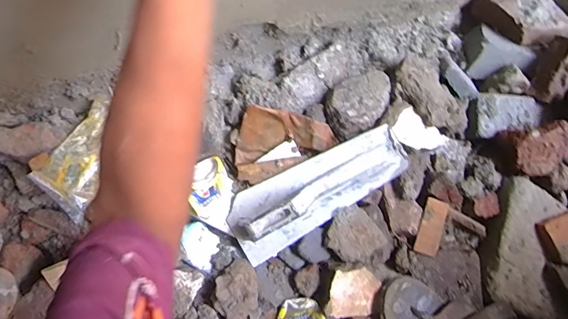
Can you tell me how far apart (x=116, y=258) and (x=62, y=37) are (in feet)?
1.02

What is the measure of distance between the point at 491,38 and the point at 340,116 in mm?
326

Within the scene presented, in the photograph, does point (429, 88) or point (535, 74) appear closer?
point (429, 88)

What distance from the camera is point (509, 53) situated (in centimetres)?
71.2

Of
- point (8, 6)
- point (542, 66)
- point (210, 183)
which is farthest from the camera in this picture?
point (542, 66)

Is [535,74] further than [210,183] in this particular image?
Yes

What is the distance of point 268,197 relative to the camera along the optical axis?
0.62 metres

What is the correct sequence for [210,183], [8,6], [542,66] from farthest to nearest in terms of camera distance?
[542,66]
[210,183]
[8,6]

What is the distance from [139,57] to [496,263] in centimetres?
62.3

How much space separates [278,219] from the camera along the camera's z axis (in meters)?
0.58

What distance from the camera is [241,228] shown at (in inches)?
24.24

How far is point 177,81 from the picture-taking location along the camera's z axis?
0.894 ft

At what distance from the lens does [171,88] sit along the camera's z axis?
27.2 centimetres

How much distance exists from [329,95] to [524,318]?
478 millimetres

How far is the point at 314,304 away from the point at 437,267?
0.688 ft

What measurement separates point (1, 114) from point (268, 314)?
49.4 cm

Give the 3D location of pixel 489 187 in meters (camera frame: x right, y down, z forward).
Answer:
(0.355, 0.048, 0.691)

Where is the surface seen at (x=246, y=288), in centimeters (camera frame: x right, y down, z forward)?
(-5.6, 19.5, 60.4)

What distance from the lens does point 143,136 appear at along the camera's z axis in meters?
0.28

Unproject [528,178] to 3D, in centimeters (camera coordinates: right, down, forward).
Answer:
(41.8, 3.2, 68.6)

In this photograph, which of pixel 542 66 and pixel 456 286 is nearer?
pixel 456 286

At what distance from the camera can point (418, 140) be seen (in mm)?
642

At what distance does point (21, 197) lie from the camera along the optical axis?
599 mm
